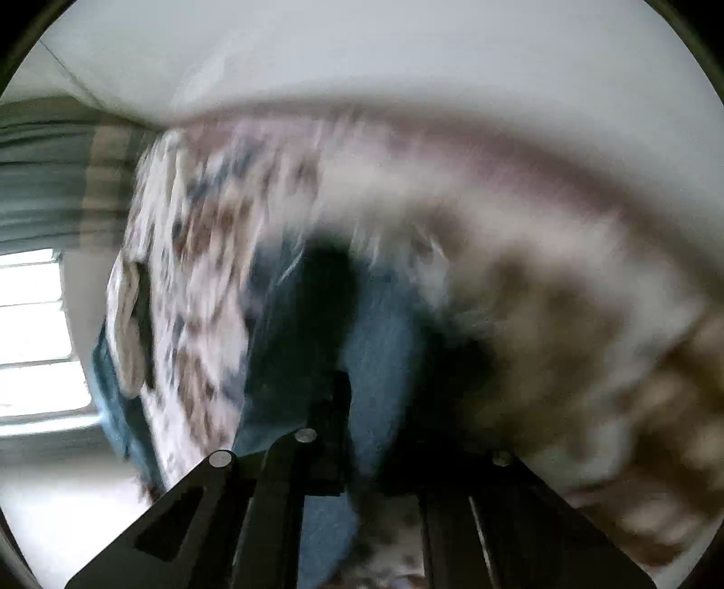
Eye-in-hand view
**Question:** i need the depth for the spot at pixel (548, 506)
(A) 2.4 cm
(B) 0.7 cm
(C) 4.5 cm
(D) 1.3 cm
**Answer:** C

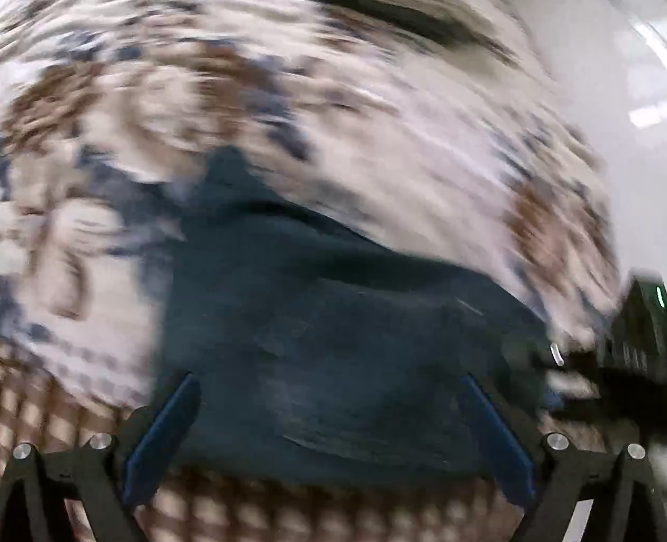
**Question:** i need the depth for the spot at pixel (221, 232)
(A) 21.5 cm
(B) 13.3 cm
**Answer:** A

